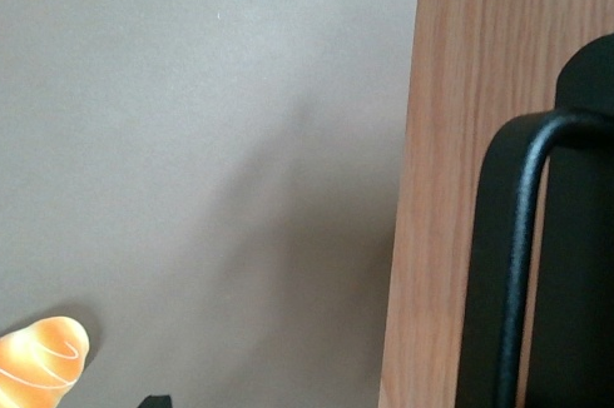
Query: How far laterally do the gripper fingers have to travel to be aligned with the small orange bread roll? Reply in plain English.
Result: Close to 17.8 centimeters left.
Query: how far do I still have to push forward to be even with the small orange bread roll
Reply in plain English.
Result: 10.4 centimeters more.
